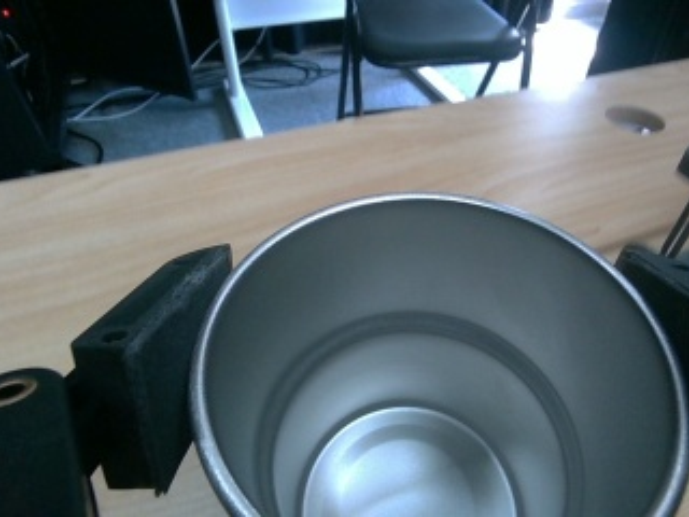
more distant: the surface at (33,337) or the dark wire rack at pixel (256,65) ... not visible
